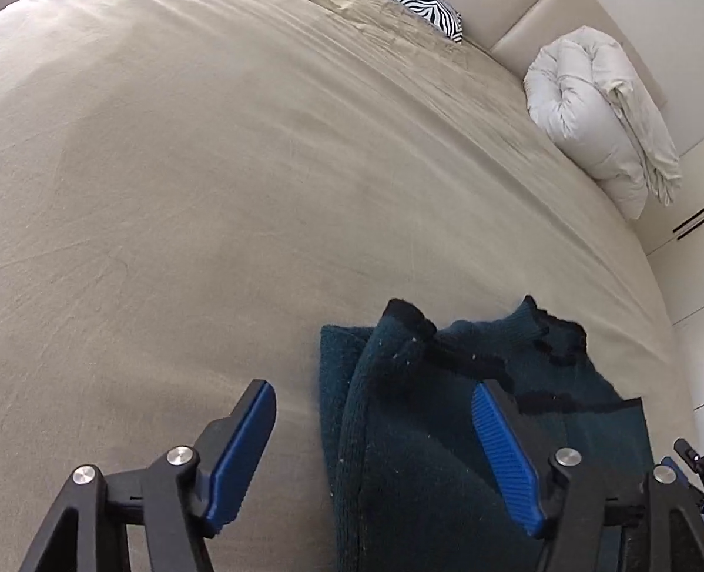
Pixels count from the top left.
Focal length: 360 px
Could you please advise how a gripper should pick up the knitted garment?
Pinch a thick fold of the fabric gently and lift slowly so the knit doesn't snag or stretch.
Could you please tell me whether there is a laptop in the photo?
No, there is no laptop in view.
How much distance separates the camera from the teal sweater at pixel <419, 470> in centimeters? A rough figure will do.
16 centimetres.
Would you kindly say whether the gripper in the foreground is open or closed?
The gripper is open, with its two fingers spread apart.
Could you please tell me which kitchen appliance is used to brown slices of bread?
A toaster
